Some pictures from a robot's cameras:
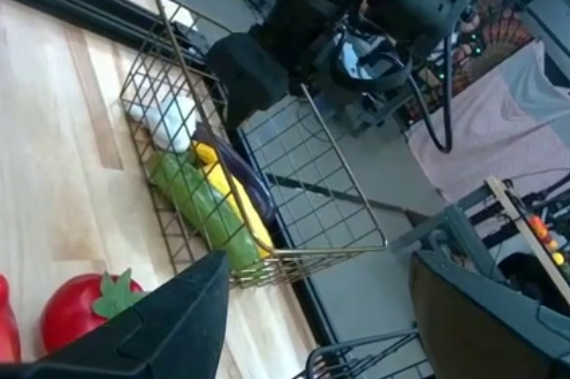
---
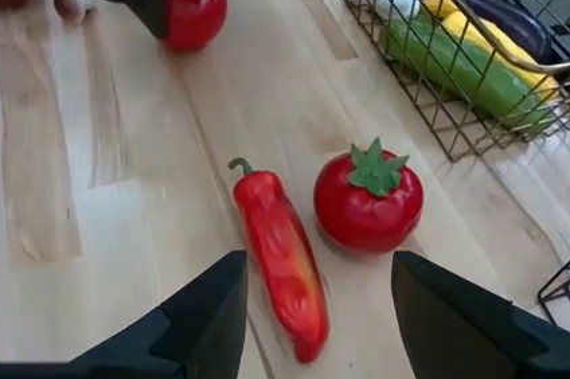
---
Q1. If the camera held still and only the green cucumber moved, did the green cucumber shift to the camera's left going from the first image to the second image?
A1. no

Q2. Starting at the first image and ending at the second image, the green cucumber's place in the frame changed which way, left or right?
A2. right

